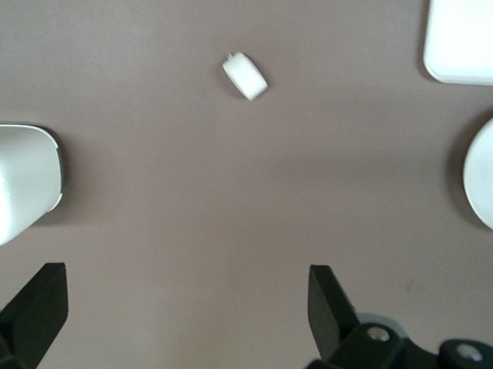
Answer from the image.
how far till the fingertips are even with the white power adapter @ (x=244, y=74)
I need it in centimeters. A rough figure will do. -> The white power adapter @ (x=244, y=74) lies ahead of the gripper tips, along the gripper axis, by 40 centimeters.
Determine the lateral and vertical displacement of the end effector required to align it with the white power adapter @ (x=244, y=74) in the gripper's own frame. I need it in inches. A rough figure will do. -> The sideways and vertical offset from the gripper's axis to the white power adapter @ (x=244, y=74) is 2 inches to the right and 4 inches up.
